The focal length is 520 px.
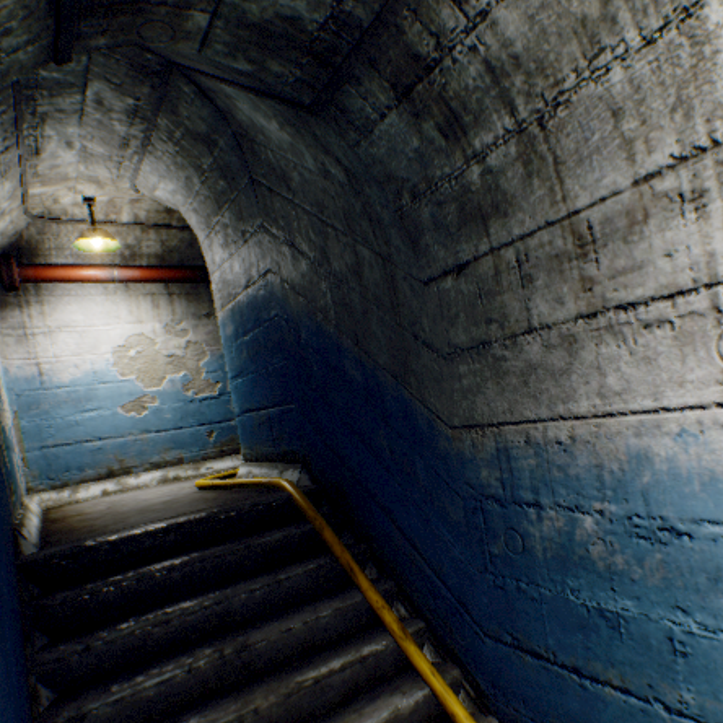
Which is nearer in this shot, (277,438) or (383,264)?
(383,264)

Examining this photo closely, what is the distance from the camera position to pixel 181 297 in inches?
275

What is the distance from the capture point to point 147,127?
4584 millimetres

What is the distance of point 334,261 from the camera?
313 centimetres

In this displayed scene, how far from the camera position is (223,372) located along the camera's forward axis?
7082 mm

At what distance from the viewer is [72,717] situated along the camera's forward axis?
2.11 m

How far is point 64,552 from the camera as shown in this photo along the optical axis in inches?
112

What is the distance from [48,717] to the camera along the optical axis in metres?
2.11

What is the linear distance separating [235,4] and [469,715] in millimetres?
2894

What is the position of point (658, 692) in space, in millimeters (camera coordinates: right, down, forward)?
(985, 1100, 1512)

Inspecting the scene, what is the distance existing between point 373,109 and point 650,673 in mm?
2257

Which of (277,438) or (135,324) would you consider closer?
(277,438)

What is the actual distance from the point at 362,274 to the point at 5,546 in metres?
2.07

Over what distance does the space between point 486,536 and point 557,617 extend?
0.45m

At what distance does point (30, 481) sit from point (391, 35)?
582 cm

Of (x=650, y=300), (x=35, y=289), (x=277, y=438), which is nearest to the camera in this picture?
(x=650, y=300)

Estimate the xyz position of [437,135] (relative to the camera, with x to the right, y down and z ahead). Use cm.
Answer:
(29, -82, 202)

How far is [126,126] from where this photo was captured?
4.63 metres

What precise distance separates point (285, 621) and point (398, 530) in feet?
2.44

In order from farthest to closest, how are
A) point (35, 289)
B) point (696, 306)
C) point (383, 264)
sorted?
point (35, 289), point (383, 264), point (696, 306)

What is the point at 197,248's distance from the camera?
6949 mm

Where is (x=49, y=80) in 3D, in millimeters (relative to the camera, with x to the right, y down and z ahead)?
(-2053, -1846, 4033)
